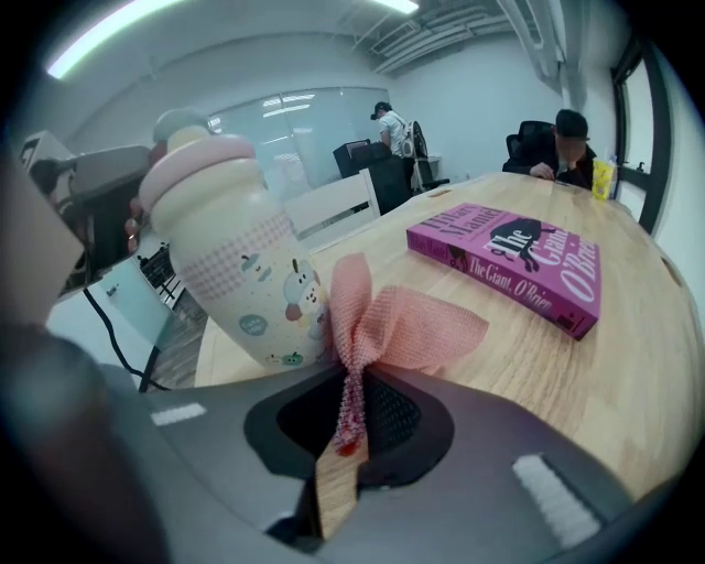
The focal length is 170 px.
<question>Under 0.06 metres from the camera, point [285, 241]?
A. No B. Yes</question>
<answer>A</answer>
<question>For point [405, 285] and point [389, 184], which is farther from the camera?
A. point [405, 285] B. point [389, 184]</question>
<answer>B</answer>
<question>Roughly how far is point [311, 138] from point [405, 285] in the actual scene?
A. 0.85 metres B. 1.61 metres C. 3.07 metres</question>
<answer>C</answer>
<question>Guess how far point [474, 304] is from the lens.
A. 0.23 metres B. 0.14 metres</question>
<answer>B</answer>
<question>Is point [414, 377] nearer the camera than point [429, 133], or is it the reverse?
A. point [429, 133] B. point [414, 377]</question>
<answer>B</answer>
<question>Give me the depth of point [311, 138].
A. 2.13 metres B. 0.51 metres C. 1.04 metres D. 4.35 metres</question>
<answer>A</answer>
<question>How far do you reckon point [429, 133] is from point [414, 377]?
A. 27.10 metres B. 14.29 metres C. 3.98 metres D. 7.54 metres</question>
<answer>C</answer>
